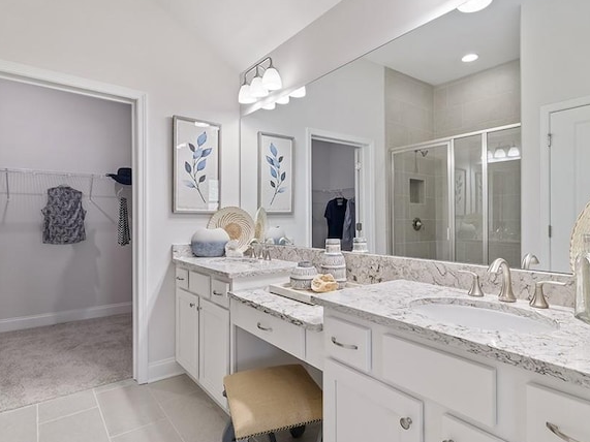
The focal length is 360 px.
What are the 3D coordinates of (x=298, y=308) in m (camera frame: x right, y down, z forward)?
(0.01, 0.38, 1.54)

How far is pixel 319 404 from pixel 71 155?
156 inches

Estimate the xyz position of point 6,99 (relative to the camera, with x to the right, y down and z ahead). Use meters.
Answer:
(-2.88, -1.21, 3.69)

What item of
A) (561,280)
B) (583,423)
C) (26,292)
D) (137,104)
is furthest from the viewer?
(26,292)

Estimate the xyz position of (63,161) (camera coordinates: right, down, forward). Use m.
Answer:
(-2.56, -0.65, 4.04)

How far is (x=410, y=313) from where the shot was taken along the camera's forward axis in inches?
42.0

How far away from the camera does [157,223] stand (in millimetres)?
2649

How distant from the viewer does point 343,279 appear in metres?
1.85

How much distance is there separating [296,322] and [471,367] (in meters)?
0.70

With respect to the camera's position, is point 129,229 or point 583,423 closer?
point 583,423

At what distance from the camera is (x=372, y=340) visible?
109 cm

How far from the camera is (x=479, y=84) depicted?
1452 millimetres

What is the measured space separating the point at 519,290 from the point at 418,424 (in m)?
0.65

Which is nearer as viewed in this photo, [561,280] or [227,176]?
[561,280]

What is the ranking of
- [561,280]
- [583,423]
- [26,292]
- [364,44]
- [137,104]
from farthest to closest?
[26,292] > [137,104] > [364,44] > [561,280] > [583,423]

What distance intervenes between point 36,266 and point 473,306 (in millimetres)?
4362

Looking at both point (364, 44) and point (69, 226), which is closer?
point (364, 44)

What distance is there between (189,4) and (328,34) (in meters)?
1.09

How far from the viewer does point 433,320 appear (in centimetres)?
99

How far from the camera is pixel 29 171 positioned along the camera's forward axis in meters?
3.84

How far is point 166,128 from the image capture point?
270cm

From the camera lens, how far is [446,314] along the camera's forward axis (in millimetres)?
1258

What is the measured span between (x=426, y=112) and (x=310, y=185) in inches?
37.9
